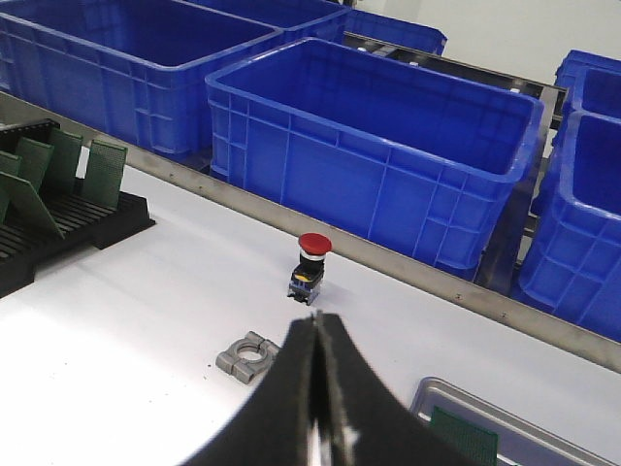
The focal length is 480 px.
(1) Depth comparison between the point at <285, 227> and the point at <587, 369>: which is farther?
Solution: the point at <285, 227>
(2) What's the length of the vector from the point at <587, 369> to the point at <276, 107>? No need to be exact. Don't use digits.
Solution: four hundred eighty-three millimetres
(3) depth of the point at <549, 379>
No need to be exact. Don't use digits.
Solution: five hundred twenty-four millimetres
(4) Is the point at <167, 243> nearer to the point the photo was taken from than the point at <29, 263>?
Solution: no
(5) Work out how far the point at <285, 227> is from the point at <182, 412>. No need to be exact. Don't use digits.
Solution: three hundred thirty-five millimetres
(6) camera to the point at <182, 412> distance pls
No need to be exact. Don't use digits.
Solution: three hundred ninety-nine millimetres
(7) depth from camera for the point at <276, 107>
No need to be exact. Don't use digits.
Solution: six hundred fourteen millimetres
